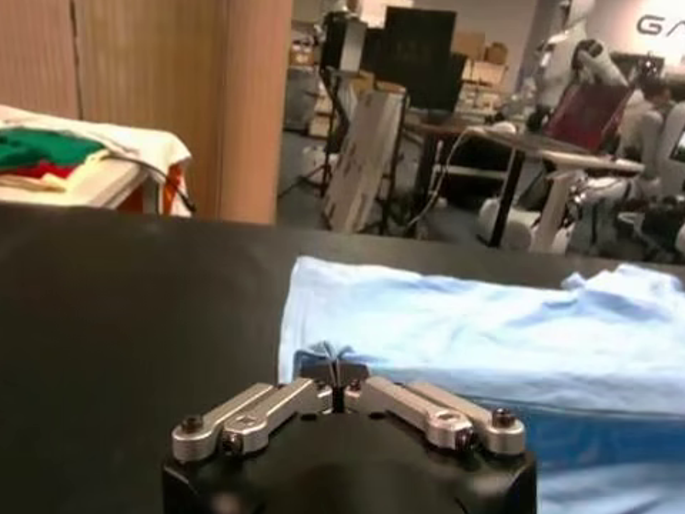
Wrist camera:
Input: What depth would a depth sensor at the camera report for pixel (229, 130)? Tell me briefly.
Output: Estimated at 1.74 meters.
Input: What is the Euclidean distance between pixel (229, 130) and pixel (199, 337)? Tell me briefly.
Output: That's roughly 1.51 meters.
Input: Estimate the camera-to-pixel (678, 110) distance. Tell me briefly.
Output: Close to 1.92 meters.
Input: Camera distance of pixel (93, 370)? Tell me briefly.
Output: About 0.31 meters from the camera.
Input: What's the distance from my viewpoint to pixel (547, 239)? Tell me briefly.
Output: It's 1.91 meters away.
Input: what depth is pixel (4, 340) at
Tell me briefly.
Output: Depth: 0.32 meters.
